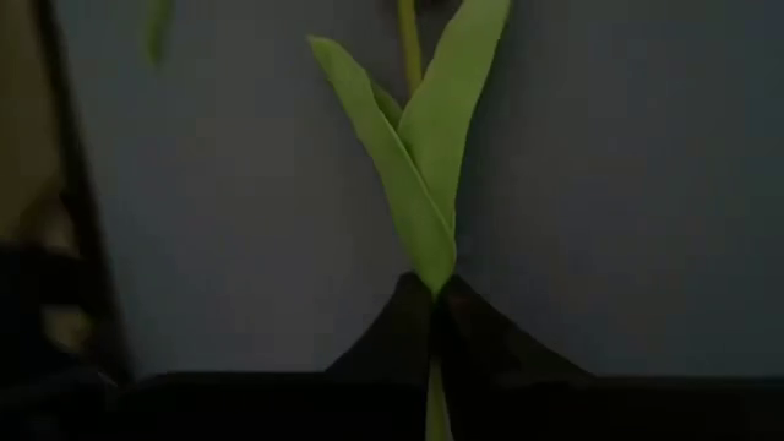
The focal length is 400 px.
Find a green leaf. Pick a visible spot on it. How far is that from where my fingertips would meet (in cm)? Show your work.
Where the fingertips would meet: pixel (434, 290), depth: about 10.9 cm
Green leaf: pixel (434, 124), depth: about 10.8 cm
Forward = object depth - fingertip depth = 10.8 - 10.9 = -0.1 cm
Right of the fingertips: about 0.0 cm
Down from the fingertips: about -4.5 cm
Distance = sqrt(forward^2 + right^2 + down^2) = sqrt((-0.1)^2 + 0.0^2 + (-4.5)^2) = 4.5 cm
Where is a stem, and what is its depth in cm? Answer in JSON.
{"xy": [407, 31], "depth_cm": 12.0}
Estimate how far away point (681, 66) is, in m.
0.102
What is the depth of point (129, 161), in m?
0.158
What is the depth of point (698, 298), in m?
0.098
